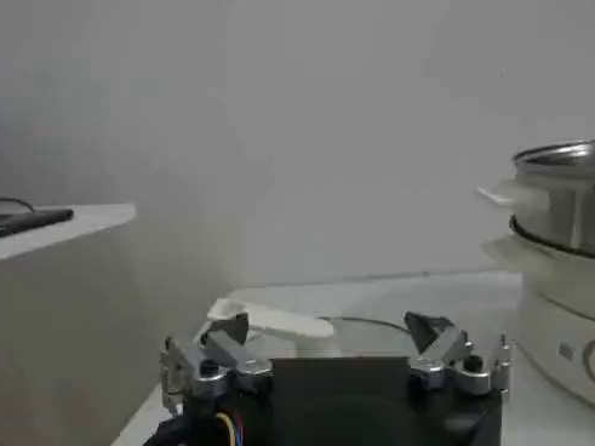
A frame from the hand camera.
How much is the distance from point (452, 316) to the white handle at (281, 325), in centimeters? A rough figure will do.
27 centimeters.

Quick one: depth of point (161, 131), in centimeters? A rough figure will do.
75 centimeters.

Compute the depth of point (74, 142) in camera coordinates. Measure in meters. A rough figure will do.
0.78 meters.

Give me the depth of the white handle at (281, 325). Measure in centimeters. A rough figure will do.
46 centimeters.

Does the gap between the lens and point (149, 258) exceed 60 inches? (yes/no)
No.

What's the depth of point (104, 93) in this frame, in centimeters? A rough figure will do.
75 centimeters.

